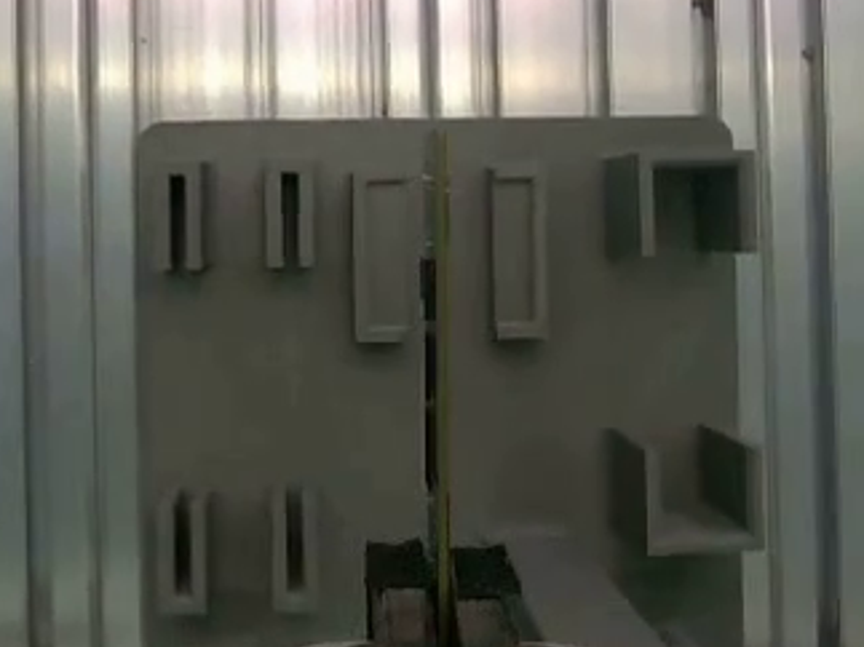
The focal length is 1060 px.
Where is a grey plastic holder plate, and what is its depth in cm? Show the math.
Location: (595, 231)
Endpoints: (139, 399), (733, 390)
Apparent span = √((733 - 139)² + (399 - 390)²) = 594 px
Real span ≈ 20.5 cm
Distance from the camera = focal length × real span / apparent span = 1060 × 20.5 / 594 = 36.6 cm
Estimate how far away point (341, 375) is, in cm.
36.2
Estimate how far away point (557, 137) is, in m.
0.368
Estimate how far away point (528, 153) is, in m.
0.366
